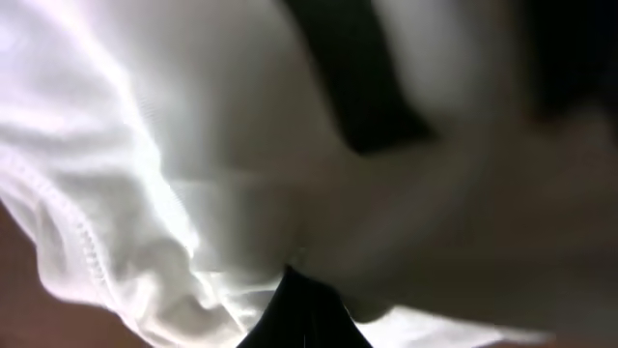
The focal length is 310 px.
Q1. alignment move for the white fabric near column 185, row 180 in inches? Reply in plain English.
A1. It needs 1.9 inches left and 0.7 inches up.

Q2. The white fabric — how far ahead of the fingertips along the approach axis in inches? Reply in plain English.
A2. Looks like 1.5 inches.

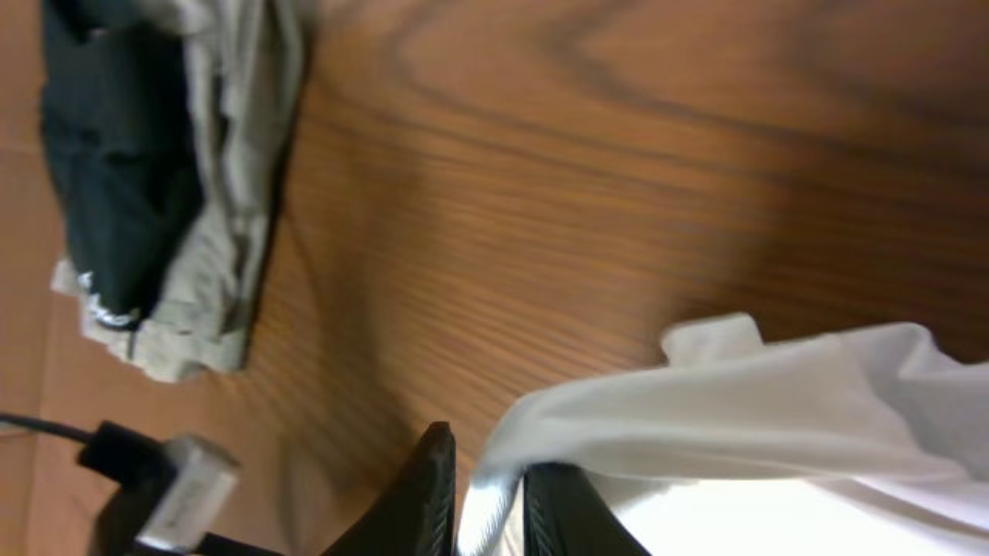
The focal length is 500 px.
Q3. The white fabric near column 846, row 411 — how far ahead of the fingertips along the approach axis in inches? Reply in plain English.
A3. Looks like 2.0 inches.

